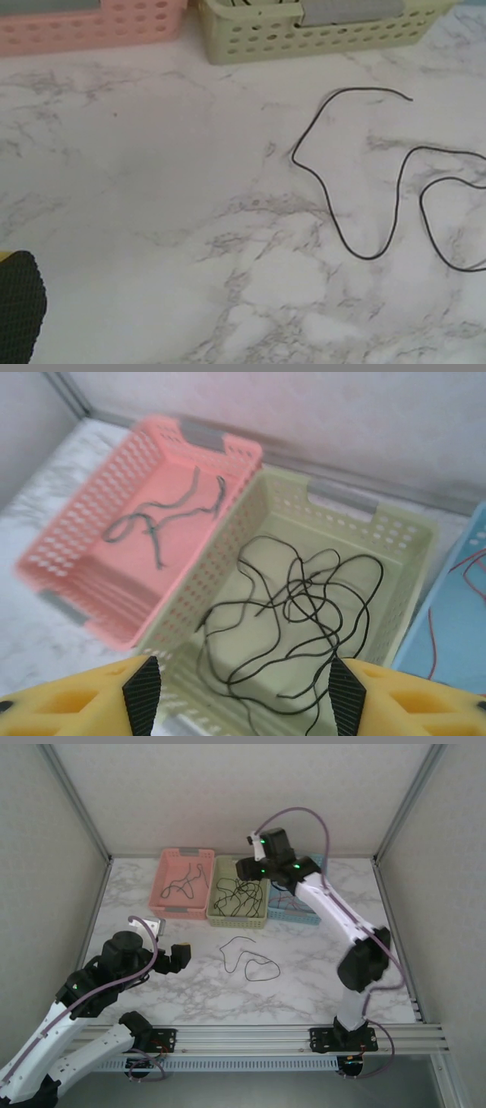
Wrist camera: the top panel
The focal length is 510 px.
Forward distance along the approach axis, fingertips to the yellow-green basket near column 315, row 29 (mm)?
308 mm
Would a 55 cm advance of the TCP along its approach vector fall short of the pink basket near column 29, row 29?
nope
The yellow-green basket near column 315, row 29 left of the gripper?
nope
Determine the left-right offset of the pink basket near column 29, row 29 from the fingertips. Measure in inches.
7.1 in to the left
